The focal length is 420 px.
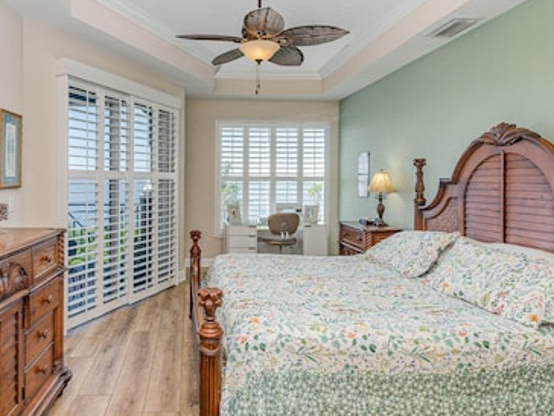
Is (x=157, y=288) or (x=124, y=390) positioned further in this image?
(x=157, y=288)

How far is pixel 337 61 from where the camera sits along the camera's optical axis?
505 centimetres

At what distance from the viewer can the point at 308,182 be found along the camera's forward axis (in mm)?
6396

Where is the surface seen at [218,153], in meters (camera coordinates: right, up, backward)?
(-0.89, 0.82, -6.01)

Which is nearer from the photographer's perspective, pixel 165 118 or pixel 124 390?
pixel 124 390

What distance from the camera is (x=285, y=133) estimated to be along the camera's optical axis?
6.25 meters

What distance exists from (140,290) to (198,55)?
2737 millimetres

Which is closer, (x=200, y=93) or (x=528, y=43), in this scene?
(x=528, y=43)

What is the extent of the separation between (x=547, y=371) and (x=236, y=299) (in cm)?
144

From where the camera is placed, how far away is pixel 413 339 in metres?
2.01

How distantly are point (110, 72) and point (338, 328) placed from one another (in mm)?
3094

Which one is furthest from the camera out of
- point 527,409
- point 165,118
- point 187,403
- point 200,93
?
point 200,93

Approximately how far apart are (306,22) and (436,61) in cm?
121

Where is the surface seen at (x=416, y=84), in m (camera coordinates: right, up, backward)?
(1.32, 1.22, -4.26)

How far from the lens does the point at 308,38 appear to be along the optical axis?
9.57ft

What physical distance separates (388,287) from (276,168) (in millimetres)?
3708

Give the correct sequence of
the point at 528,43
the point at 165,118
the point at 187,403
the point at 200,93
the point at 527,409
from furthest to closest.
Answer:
the point at 200,93, the point at 165,118, the point at 528,43, the point at 187,403, the point at 527,409

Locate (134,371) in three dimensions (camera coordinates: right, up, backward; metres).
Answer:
(-1.00, -1.12, -2.83)

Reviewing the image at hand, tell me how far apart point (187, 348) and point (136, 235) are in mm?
1471

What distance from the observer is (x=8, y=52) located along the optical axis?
2.67 meters

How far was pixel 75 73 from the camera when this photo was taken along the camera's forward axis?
319 cm

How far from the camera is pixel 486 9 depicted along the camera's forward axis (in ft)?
9.96

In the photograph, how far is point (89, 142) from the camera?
350cm
